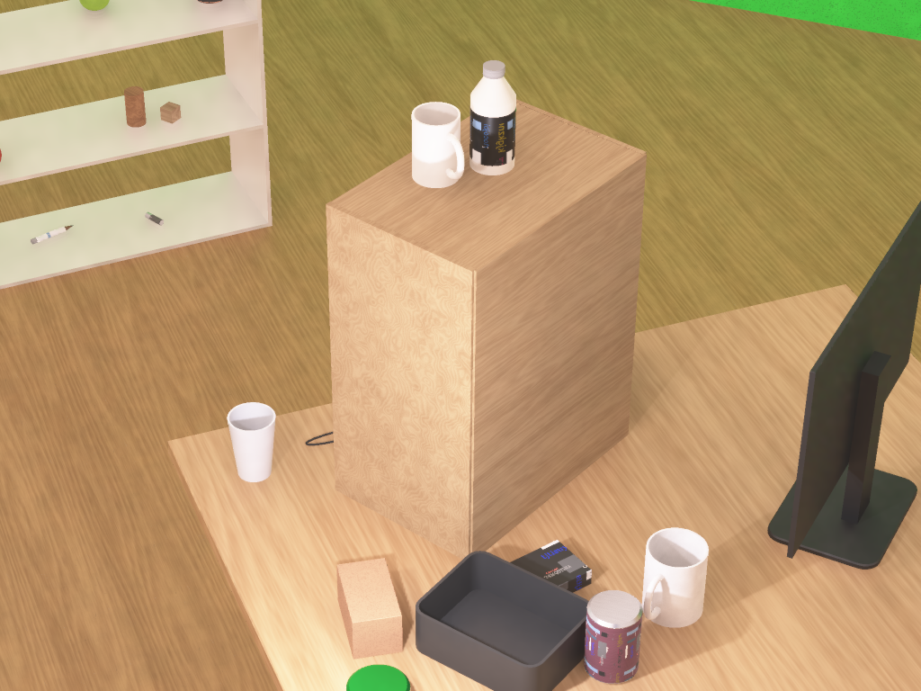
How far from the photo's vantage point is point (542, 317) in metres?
3.086

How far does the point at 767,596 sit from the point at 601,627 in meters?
0.320

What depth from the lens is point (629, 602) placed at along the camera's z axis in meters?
2.969

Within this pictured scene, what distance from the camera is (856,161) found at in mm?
5428

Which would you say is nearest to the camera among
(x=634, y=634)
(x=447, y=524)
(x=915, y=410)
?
(x=634, y=634)

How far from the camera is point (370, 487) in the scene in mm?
3265

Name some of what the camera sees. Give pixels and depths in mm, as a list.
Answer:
- cup [253, 439]: 3279 mm
- can [612, 636]: 2943 mm

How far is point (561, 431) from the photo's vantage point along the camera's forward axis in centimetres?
326.0

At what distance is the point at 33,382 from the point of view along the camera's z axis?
467.9cm

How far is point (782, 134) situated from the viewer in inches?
217.69

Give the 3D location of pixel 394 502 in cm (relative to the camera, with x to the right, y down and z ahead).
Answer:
(-9.6, 22.9, 324.4)

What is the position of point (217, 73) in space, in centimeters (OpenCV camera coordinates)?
(-62.9, -70.3, 575.8)

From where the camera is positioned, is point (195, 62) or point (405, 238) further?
point (195, 62)

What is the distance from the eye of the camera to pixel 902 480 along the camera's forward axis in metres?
3.338

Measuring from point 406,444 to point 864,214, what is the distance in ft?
7.728

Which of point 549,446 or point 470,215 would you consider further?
point 549,446

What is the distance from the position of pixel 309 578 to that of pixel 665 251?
2124 mm

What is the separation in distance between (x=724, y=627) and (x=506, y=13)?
10.597 feet
